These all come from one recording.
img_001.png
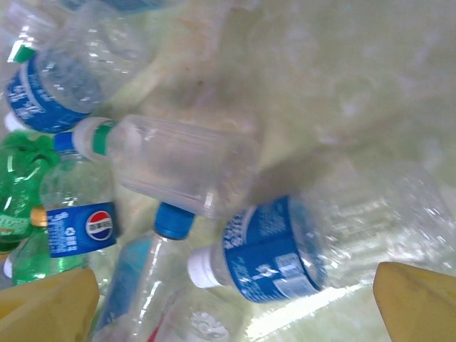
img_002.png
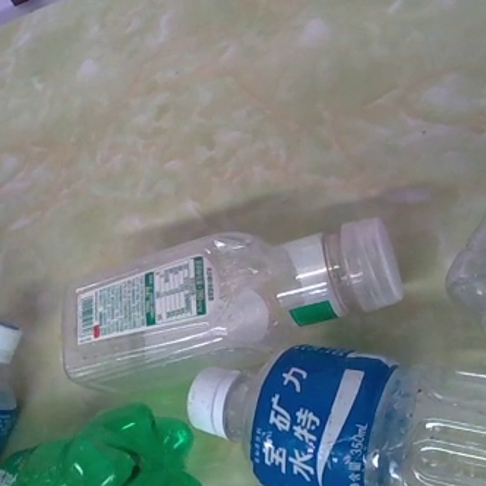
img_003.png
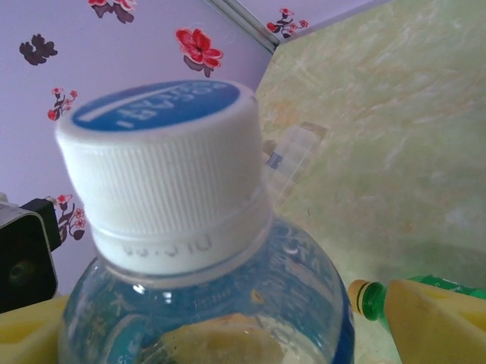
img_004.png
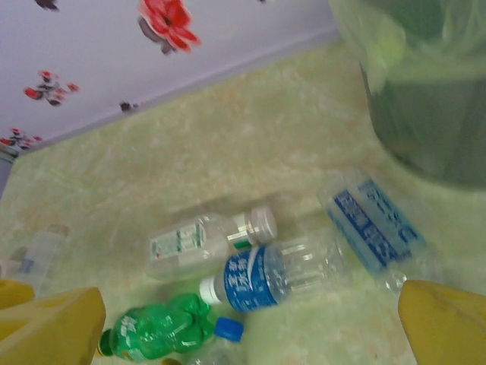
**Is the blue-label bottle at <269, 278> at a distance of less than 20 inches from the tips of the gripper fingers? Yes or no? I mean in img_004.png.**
Yes

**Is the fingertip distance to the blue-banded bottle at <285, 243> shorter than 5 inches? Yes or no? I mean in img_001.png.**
Yes

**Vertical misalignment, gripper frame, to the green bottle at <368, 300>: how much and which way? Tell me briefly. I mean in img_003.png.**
Approximately 4.7 inches down.

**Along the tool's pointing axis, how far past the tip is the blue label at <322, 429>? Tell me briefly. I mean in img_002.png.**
Looks like 3.6 inches.

